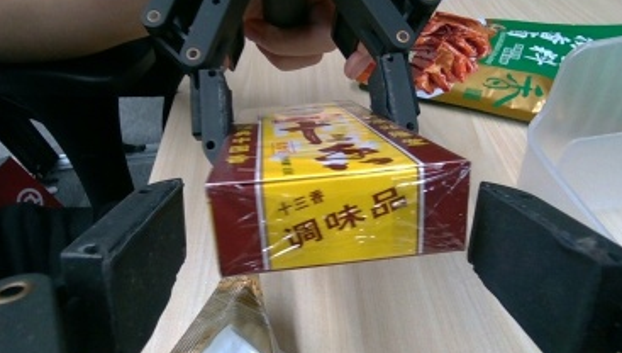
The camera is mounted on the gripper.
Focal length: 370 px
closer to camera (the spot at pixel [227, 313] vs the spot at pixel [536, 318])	spot at pixel [536, 318]
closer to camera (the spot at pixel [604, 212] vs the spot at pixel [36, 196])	spot at pixel [604, 212]
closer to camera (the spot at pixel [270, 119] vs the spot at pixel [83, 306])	spot at pixel [83, 306]
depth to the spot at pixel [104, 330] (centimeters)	6.3
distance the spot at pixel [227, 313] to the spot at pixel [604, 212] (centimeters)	22.7
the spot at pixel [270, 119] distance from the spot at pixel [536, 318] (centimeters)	10.6
